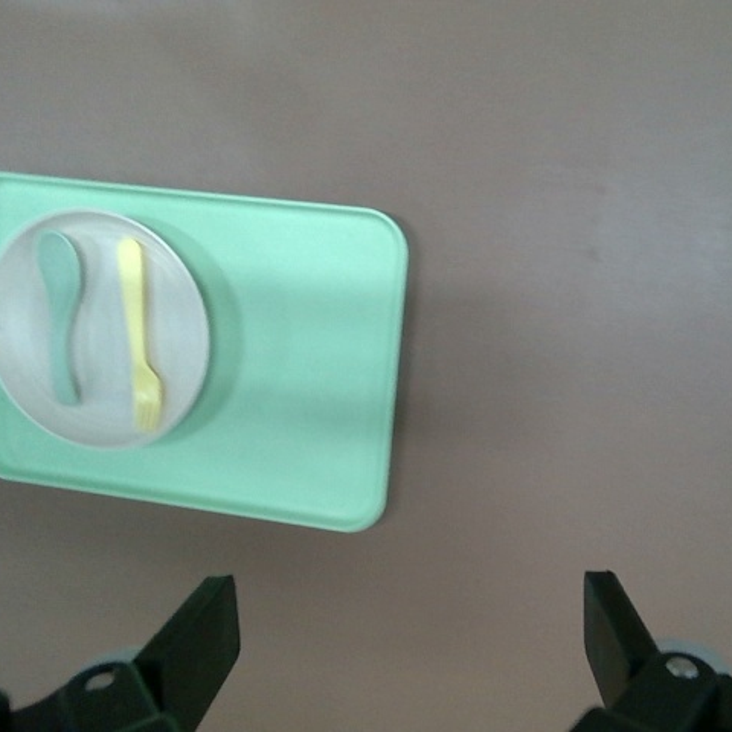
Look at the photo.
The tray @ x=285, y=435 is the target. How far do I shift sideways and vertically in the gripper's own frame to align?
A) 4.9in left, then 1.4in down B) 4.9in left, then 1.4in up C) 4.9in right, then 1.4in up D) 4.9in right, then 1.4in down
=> A) 4.9in left, then 1.4in down
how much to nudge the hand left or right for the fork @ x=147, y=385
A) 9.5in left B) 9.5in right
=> A) 9.5in left
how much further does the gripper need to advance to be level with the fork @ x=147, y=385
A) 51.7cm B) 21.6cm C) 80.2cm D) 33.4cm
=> D) 33.4cm
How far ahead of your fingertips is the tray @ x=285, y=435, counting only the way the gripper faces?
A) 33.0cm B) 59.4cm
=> A) 33.0cm
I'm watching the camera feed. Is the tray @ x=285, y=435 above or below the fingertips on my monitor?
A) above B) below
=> A) above
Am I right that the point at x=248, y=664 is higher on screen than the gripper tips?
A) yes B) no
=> B) no
